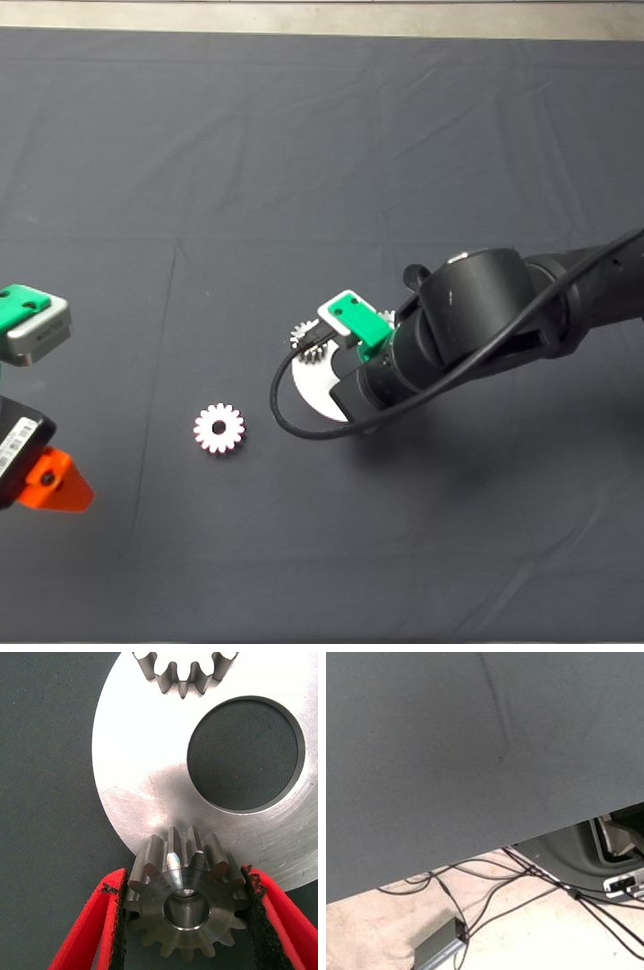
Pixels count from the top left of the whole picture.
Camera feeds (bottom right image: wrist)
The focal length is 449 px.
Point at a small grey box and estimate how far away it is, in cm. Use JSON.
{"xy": [439, 947], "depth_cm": 150.8}
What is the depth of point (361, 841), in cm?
30.6
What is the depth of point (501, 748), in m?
0.278
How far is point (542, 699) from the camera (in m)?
0.264
